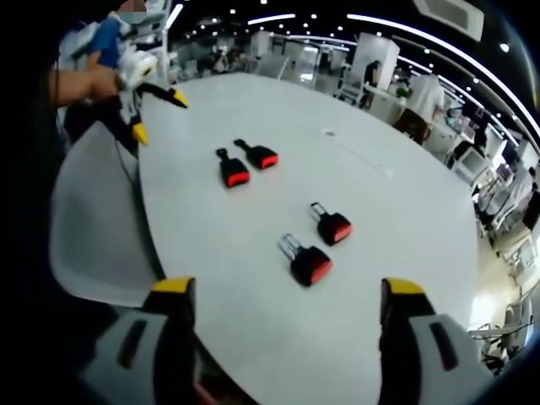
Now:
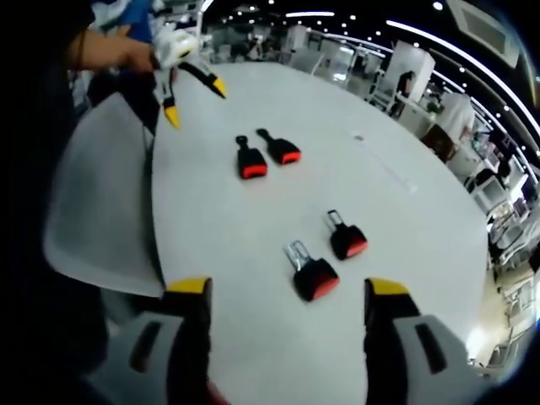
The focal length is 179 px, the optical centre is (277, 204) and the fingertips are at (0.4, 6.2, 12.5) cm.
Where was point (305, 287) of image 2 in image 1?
[302, 274]
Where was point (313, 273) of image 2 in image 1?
[307, 261]
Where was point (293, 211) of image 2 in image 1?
[278, 209]
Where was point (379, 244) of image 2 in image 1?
[363, 226]
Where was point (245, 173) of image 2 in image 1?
[229, 182]
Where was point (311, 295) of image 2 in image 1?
[309, 280]
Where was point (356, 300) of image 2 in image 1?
[352, 280]
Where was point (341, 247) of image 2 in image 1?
[328, 234]
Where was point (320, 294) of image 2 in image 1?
[317, 279]
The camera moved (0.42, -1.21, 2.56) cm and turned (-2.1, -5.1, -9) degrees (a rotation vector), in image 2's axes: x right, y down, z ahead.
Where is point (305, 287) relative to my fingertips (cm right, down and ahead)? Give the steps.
Same point in image 1: (302, 274)
Lens distortion: too large to triangulate
Depth by eye ≈ 21.1 cm
Right of the camera ≈ 3.6 cm
Down from the camera ≈ 10.7 cm
Offset = (right, down, depth) - fingertips = (3.6, 10.7, 21.1) - (0.4, 6.2, 12.5) = (3.2, 4.5, 8.6) cm
Between the fingers? no
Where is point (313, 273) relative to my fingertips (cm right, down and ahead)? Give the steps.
Same point in image 1: (307, 261)
Lens distortion: too large to triangulate
Depth by eye ≈ 21.6 cm
Right of the camera ≈ 4.6 cm
Down from the camera ≈ 9.0 cm
Offset = (right, down, depth) - fingertips = (4.6, 9.0, 21.6) - (0.4, 6.2, 12.5) = (4.2, 2.8, 9.1) cm
Between the fingers? no
